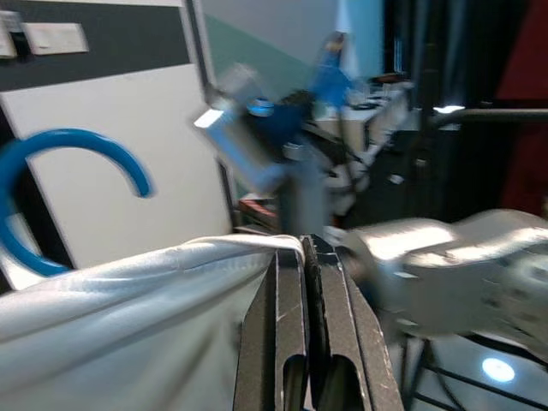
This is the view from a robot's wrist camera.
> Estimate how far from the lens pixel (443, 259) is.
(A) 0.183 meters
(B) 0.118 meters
(A) 0.183 meters
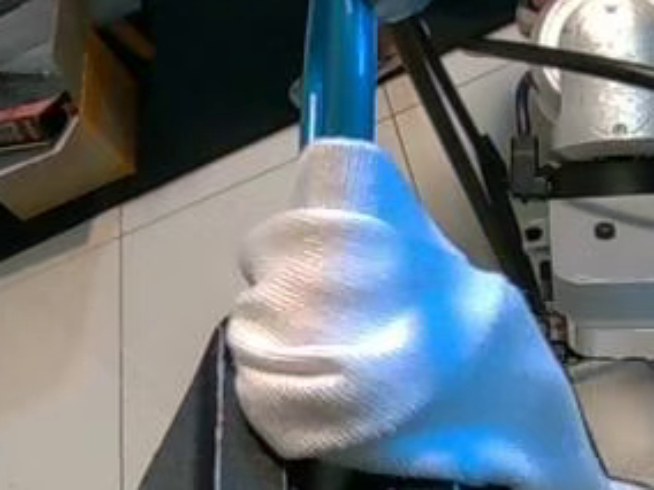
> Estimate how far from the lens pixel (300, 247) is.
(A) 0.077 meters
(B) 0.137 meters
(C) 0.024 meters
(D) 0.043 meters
(A) 0.077 meters
